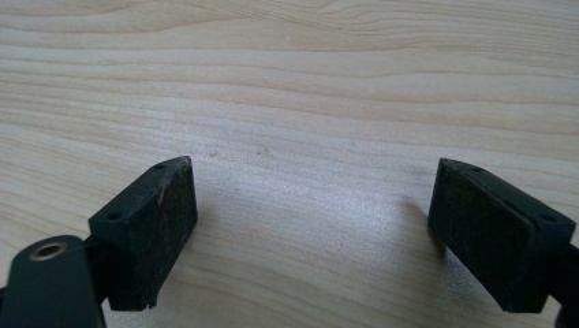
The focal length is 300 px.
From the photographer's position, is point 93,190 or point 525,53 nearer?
point 93,190

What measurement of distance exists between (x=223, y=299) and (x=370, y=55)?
12.0 centimetres

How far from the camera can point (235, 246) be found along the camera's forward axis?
10.2 centimetres

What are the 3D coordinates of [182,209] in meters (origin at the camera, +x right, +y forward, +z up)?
(-0.030, 0.082, -0.013)

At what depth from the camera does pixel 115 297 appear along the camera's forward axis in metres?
0.06

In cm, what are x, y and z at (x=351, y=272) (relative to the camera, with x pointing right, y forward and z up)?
(2.1, 9.9, -3.6)

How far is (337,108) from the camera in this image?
0.13m

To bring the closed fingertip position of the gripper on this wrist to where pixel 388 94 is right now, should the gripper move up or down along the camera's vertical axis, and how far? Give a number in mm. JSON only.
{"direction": "up", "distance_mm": 37}

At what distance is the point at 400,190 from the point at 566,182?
66 mm

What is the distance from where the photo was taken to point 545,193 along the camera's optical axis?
11.3 centimetres

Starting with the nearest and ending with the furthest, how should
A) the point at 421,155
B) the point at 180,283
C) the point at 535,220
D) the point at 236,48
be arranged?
1. the point at 535,220
2. the point at 180,283
3. the point at 421,155
4. the point at 236,48

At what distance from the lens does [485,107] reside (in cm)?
12.8

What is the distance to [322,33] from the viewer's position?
144 millimetres

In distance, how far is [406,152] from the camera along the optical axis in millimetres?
118

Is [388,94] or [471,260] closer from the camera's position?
[471,260]

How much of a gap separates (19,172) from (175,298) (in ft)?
0.26

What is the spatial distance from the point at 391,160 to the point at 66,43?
155 millimetres

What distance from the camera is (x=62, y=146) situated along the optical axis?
0.379 ft

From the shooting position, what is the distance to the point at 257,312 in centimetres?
9.4

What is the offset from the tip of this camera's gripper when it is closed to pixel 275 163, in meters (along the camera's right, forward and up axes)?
(-0.014, 0.003, 0.007)

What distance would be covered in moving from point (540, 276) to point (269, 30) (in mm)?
135

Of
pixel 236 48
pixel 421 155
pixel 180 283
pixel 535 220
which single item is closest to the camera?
pixel 535 220

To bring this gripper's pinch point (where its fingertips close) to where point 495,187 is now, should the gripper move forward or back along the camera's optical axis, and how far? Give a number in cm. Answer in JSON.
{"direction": "back", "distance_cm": 4.0}

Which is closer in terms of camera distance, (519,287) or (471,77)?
(519,287)

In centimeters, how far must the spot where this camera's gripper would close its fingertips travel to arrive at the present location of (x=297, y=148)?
1.5

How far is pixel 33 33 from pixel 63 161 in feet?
0.24

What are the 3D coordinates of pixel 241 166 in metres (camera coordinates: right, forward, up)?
(-0.018, 0.114, -0.001)
